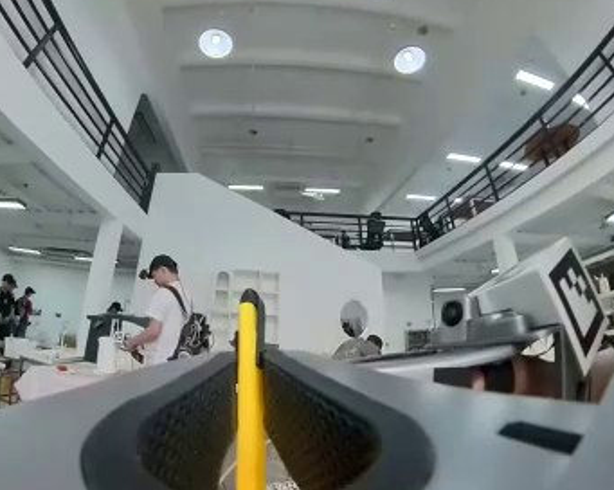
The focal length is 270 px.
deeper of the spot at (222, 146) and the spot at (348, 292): The spot at (222, 146)
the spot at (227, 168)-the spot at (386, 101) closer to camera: The spot at (386, 101)
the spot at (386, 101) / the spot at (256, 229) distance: 4.04 m
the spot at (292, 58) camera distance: 4.39 m
